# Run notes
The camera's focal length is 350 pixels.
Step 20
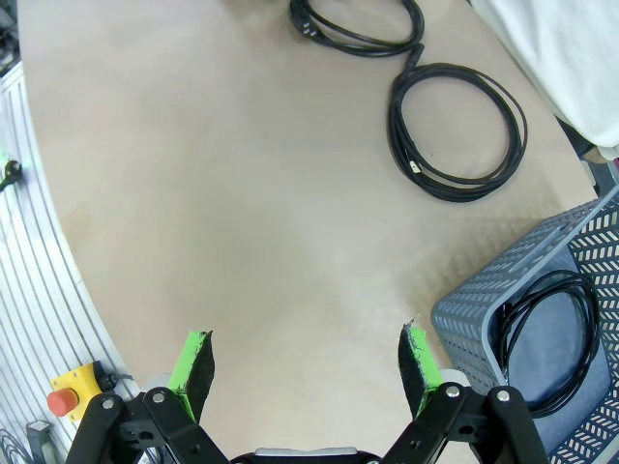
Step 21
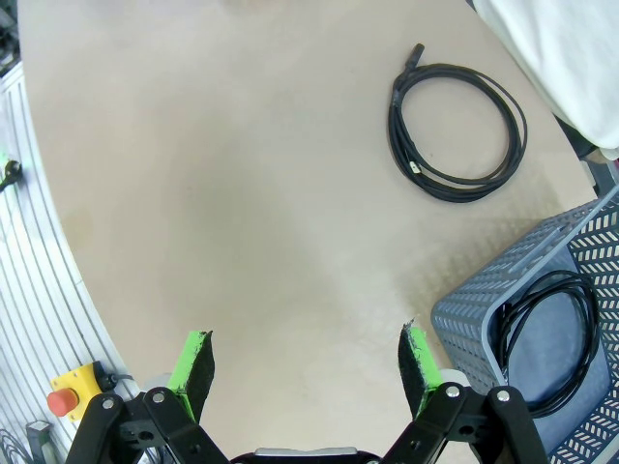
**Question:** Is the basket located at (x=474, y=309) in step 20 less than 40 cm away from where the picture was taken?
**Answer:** Yes

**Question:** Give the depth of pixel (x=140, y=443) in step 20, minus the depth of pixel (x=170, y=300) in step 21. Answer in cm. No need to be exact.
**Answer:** -24 cm

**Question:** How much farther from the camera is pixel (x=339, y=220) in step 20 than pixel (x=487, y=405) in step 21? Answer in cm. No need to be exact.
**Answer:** 25 cm

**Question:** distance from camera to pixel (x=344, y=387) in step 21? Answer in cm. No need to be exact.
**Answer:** About 32 cm

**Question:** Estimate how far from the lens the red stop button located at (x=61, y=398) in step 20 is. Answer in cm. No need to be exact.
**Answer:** About 35 cm

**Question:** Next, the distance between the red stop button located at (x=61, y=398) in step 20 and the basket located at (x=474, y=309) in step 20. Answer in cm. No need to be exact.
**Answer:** About 50 cm

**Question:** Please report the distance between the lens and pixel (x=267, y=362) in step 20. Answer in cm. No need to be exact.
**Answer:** About 32 cm

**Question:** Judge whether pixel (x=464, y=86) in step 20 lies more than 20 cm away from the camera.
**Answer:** Yes

